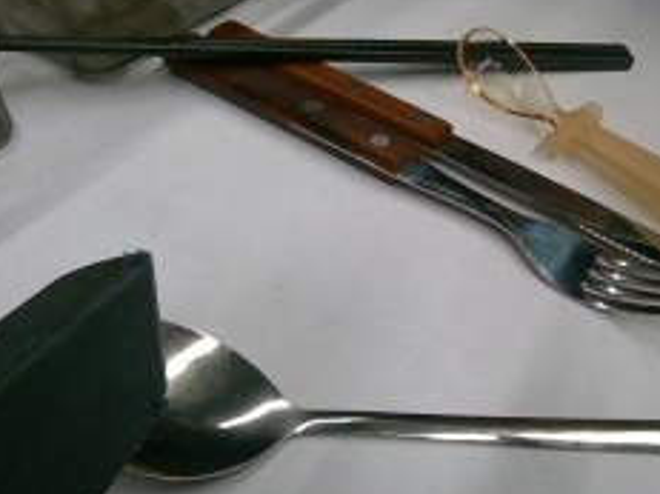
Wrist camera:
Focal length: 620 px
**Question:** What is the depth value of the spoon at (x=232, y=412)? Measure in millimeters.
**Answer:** 141 millimeters.

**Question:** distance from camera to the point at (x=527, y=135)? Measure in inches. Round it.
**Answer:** 9 inches.

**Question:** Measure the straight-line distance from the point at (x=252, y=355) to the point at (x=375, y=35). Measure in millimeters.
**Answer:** 158 millimeters.

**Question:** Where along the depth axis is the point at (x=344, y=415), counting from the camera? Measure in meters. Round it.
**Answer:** 0.15 meters.

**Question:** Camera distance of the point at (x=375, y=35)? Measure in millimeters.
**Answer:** 259 millimeters.

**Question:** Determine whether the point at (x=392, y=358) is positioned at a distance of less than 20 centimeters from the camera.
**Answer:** Yes.

